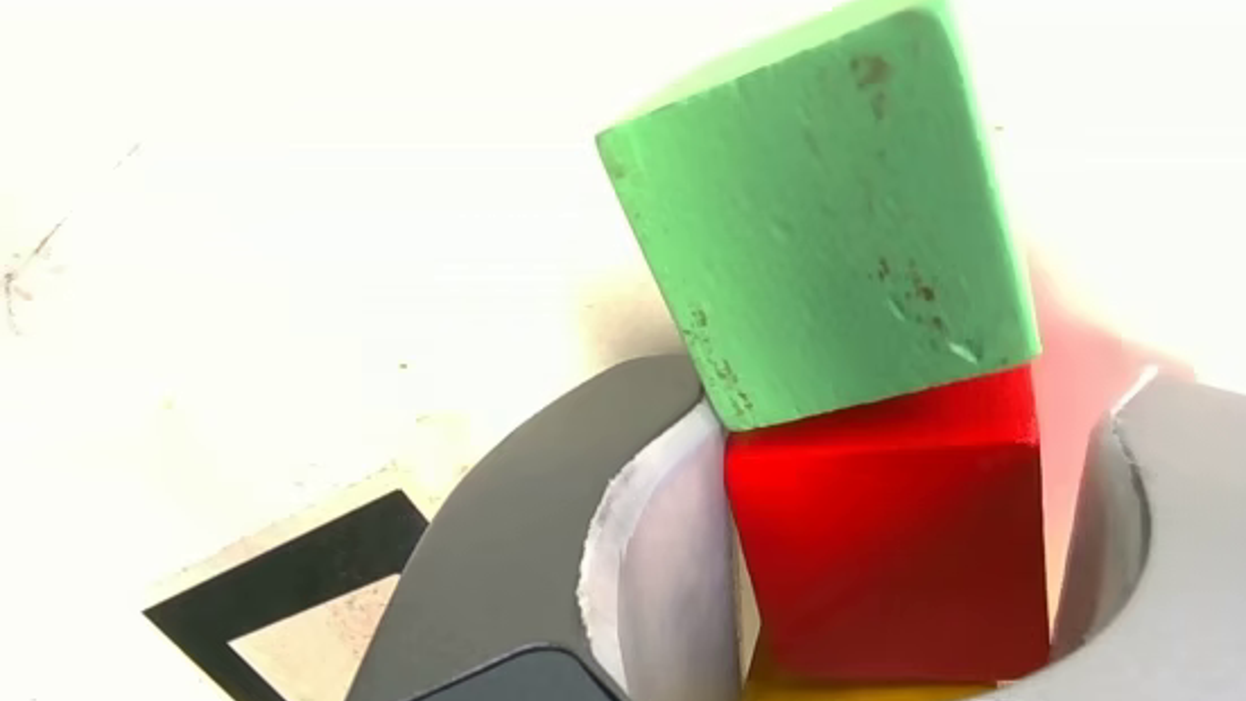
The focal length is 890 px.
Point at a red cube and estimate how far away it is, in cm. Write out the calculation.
Location: (887, 518)
Edges: (754, 584), (1040, 517)
Apparent size = √((1040 − 754)² + (584 − 517)²) = 294 px
Physical size ≈ 3.7 cm
Distance from the camera = focal length × physical size ÷ apparent size = 890 × 3.7 ÷ 294 = 11.2 cm
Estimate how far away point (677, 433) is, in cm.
10.0
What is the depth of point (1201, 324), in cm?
13.1
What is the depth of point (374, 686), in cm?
7.3
